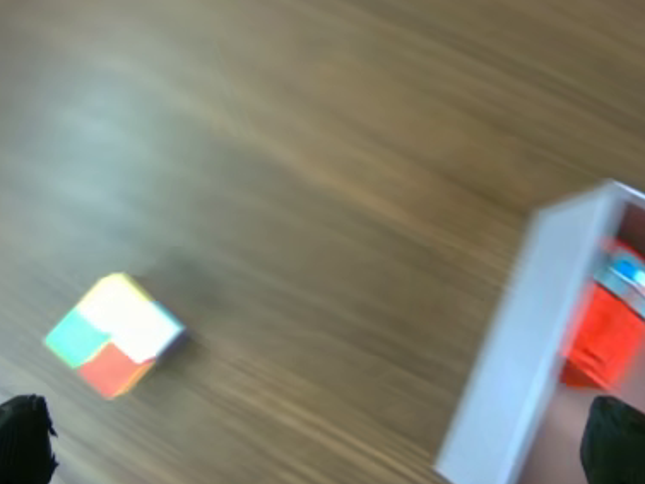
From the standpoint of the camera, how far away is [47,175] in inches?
14.35

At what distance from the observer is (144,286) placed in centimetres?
36.1

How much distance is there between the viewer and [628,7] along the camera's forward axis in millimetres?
427

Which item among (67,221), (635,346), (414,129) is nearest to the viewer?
(635,346)

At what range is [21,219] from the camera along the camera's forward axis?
1.177 ft

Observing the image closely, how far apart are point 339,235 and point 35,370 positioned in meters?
0.211

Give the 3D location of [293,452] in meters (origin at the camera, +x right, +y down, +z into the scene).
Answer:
(-0.018, 0.133, 0.355)

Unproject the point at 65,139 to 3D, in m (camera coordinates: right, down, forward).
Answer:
(-0.172, -0.069, 0.369)

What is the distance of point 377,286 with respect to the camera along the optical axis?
37.5 centimetres

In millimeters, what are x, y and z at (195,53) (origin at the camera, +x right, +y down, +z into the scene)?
(-89, -133, 387)

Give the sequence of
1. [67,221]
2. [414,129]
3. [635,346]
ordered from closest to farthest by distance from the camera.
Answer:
[635,346]
[67,221]
[414,129]

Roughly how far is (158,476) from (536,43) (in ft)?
1.315

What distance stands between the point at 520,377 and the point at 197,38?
1.007 ft

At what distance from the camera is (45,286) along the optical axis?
0.355 meters

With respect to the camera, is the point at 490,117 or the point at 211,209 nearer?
the point at 211,209

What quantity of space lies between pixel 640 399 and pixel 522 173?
0.569 ft

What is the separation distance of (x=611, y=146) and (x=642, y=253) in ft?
0.289

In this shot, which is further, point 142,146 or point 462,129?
point 462,129

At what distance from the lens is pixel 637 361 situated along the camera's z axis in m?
0.382

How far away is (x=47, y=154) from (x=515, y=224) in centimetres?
32.4

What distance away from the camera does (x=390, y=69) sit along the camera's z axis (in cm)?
39.9

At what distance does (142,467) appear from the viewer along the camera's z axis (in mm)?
345

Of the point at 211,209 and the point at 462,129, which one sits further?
the point at 462,129
